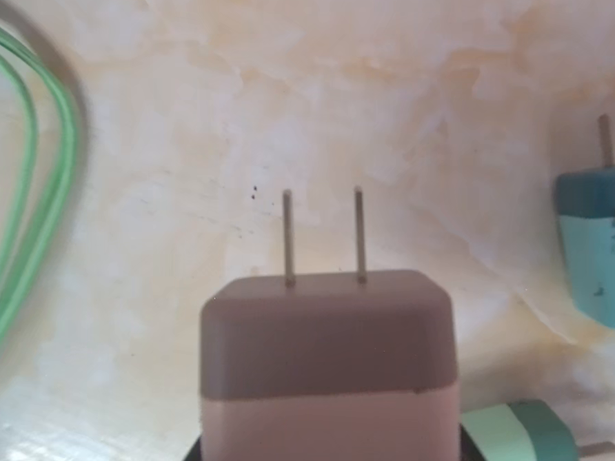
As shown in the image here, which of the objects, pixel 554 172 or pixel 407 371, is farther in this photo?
pixel 554 172

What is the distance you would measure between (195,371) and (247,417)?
0.104m

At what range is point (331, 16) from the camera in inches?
6.29

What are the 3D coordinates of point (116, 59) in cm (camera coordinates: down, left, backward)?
(-5.9, 6.9, -16.7)

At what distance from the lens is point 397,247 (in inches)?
6.42

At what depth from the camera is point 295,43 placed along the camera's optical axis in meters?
0.161

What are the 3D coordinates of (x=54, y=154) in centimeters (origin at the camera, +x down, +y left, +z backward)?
(-2.7, 9.1, -17.2)

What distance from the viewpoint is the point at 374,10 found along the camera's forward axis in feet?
0.519

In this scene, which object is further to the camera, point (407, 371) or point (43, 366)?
point (43, 366)

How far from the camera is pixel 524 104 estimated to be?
15.6 centimetres

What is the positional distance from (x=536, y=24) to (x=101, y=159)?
162mm

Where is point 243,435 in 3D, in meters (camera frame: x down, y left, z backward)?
(0.029, 0.009, -0.074)

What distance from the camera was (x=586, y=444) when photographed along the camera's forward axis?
0.162 metres

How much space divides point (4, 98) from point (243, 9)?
0.302ft

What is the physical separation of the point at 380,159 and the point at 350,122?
1.6 cm

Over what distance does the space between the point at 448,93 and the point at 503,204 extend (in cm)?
4.1

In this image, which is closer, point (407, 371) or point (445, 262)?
point (407, 371)

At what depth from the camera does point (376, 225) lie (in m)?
0.163

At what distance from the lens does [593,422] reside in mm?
162

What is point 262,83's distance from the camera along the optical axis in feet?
0.536
